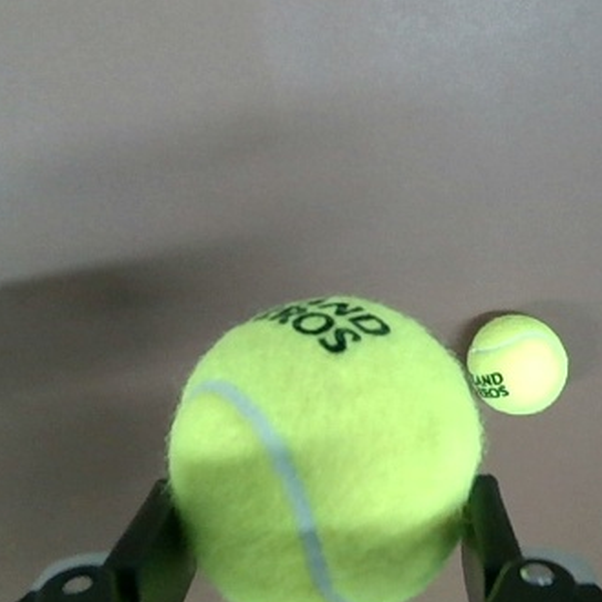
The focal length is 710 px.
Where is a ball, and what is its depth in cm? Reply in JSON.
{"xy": [325, 482], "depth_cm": 12.6}
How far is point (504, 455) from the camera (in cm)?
53.7
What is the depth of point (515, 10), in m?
0.456
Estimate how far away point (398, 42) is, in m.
0.460
